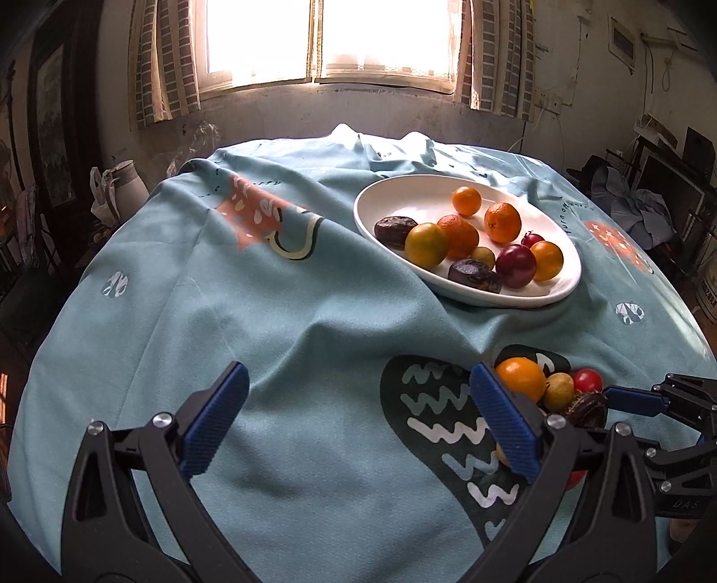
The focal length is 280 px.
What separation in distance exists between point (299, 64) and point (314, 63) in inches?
2.25

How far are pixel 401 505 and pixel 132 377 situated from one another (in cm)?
19.7

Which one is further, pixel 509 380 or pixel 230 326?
pixel 230 326

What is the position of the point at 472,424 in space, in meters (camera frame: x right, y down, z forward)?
(0.071, 0.087, 0.146)

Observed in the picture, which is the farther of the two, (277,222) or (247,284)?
(277,222)

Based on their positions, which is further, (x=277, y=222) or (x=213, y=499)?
(x=277, y=222)

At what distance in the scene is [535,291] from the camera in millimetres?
219

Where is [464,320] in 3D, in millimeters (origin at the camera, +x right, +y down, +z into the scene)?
(73, 25, 179)

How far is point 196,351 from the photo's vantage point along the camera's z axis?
0.165m

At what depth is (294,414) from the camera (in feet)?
0.482

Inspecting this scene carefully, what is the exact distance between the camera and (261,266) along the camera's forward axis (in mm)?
227

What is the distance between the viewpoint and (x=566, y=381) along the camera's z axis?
0.139 meters

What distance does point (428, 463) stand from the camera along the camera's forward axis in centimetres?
12.8

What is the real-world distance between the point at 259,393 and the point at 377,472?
83mm

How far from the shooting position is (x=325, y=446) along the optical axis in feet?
0.437

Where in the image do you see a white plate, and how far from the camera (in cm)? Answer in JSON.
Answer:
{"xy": [403, 197], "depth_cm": 33.2}

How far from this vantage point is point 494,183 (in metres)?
0.395

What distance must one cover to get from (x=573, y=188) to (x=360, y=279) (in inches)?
22.94

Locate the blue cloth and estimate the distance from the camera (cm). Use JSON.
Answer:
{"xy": [278, 323], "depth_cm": 19.1}
